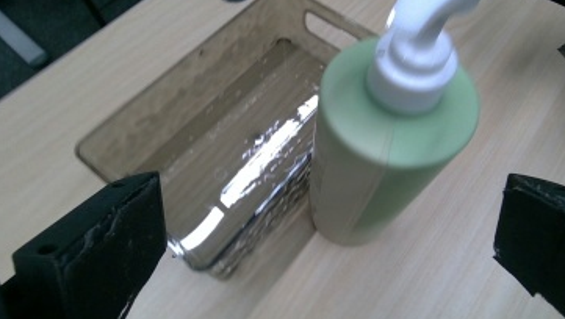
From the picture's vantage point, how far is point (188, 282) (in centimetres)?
30.6

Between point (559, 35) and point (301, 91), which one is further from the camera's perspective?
point (559, 35)

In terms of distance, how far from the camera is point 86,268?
6.3 centimetres

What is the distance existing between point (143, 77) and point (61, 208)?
170 mm

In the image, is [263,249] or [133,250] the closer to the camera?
[133,250]

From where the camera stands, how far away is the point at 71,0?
4.598 ft

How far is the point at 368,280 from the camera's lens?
299 mm

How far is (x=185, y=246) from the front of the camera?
0.322 metres

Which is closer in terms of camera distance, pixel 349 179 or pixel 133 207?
pixel 133 207

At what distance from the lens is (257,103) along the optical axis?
0.386 metres

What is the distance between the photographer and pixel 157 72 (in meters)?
0.414

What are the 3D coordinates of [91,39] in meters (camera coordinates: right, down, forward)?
(-0.241, -0.151, 0.442)

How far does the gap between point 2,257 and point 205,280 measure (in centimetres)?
19.4

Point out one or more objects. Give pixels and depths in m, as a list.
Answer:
- bottle [382, 155]: 0.159 m
- empty tray [163, 135]: 0.361 m

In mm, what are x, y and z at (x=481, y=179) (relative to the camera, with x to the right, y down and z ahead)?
(203, 20, 335)

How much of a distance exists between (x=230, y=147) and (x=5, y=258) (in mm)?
232

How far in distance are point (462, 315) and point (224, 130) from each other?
0.288m

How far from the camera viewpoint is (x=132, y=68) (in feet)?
1.374
